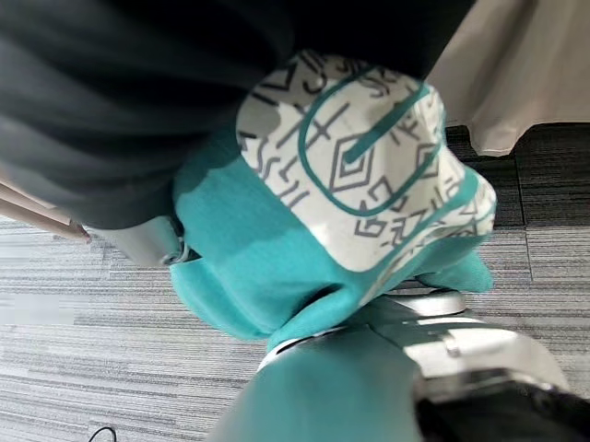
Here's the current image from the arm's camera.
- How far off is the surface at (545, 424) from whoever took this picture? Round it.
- approximately 8 centimeters
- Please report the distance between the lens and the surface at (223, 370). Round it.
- approximately 71 centimeters
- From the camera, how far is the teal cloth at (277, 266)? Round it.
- approximately 9 centimeters
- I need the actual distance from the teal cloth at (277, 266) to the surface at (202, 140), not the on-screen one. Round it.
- approximately 5 centimeters
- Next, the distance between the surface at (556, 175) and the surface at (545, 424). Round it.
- approximately 85 centimeters
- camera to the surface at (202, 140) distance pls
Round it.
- approximately 6 centimeters
